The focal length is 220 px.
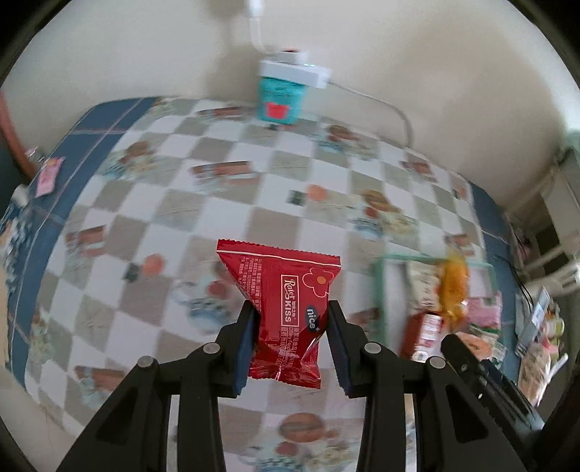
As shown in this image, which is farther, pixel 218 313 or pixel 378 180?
pixel 378 180

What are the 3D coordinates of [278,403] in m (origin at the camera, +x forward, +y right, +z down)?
(0.196, -0.011, 0.163)

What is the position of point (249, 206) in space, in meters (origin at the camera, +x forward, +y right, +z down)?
(0.289, -0.053, -0.057)

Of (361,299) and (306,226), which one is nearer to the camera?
(361,299)

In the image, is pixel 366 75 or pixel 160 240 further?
pixel 366 75

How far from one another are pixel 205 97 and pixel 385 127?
1.327 ft

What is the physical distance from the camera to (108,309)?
19.7cm

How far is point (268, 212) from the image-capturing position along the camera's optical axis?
0.290 m

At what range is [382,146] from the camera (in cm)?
40.2

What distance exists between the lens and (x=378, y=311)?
257mm

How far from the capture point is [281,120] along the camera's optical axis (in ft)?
1.218

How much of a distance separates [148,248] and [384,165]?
1.369ft

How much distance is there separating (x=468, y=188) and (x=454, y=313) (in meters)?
0.378

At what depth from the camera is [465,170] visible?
0.430 meters

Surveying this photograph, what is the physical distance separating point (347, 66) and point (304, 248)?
1.152 feet

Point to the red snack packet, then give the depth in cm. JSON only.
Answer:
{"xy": [286, 312], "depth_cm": 10.3}

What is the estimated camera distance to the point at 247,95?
38.7 centimetres

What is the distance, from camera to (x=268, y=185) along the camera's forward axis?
1.011 ft
